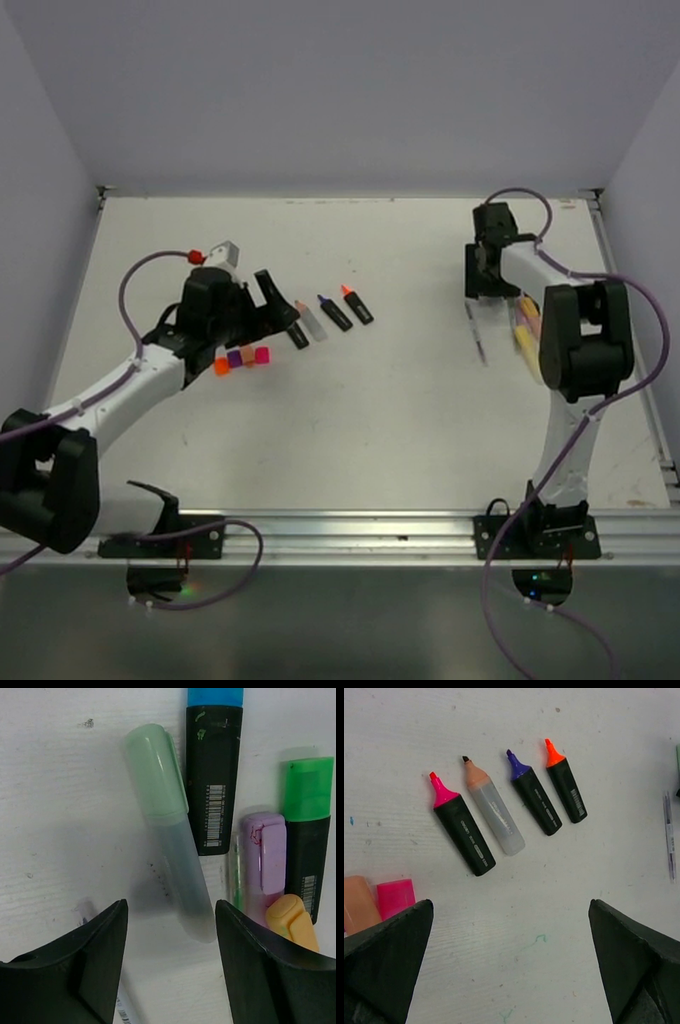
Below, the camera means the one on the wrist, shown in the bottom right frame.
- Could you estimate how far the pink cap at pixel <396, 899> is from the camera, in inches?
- 8.5 inches
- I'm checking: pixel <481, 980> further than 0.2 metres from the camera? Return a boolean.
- True
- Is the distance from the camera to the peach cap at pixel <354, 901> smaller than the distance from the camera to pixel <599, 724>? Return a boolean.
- True
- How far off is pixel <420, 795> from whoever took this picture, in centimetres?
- 23.8 centimetres
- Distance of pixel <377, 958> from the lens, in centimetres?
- 9.2 centimetres
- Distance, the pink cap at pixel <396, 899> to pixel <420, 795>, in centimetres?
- 8.9 centimetres
